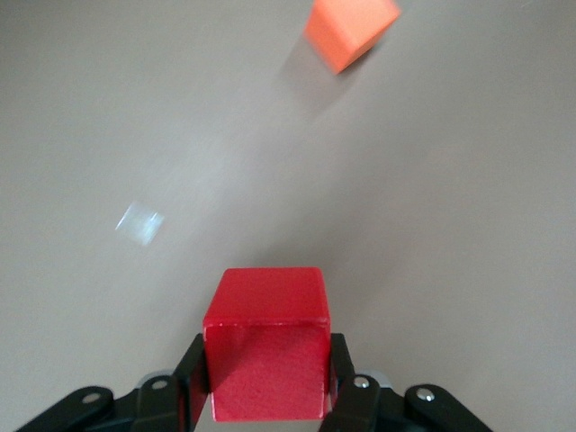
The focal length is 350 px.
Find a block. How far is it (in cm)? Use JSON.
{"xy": [266, 319], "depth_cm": 13.0}
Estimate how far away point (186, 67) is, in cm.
29.8
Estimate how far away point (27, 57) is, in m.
0.28
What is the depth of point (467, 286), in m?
0.34
